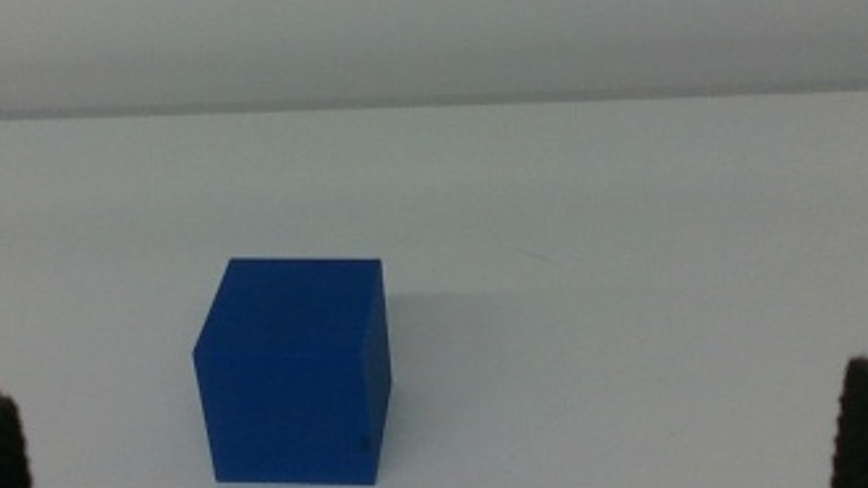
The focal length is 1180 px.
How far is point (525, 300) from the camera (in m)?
0.44
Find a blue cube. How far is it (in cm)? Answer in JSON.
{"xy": [292, 371], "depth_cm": 34.0}
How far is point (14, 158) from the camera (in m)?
0.56
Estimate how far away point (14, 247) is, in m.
0.48
